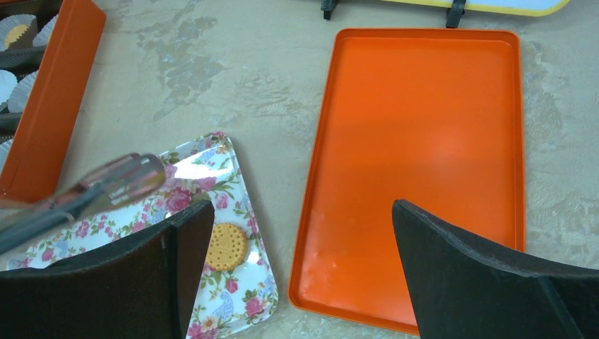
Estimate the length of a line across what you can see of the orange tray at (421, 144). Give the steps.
Real size ≈ 20.6 cm
Edges: (312, 157), (524, 193)
Size in the image = √((524 − 312)² + (193 − 157)²) = 215 px
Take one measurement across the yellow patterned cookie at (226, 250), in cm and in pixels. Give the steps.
Real size ≈ 4.6 cm
Edges: (222, 270), (233, 224)
Size in the image = √((233 − 222)² + (270 − 224)²) = 47 px
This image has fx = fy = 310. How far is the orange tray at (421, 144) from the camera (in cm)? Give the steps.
Depth = focal length × real size / size in the image = 310 × 20.6 / 215 = 29.7 cm
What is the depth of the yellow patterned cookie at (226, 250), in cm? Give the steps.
Depth = focal length × real size / size in the image = 310 × 4.6 / 47 = 30.3 cm
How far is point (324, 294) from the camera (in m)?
0.293
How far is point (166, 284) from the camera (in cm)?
9.9
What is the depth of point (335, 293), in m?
0.292
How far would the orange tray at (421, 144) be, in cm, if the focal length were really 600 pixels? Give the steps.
Depth = focal length × real size / size in the image = 600 × 20.6 / 215 = 57.5 cm
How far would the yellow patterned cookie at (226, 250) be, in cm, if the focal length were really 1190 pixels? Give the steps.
Depth = focal length × real size / size in the image = 1190 × 4.6 / 47 = 116.5 cm
